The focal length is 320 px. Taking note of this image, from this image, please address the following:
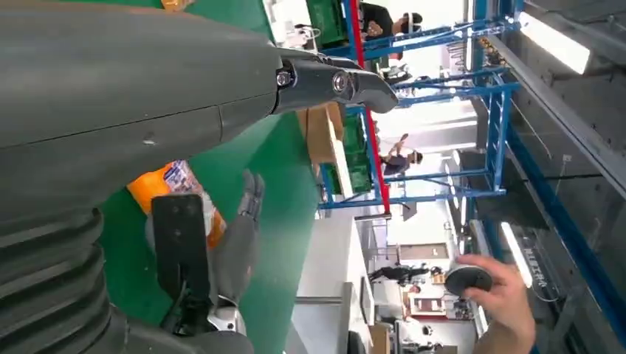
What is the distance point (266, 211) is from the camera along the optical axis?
78.2 centimetres
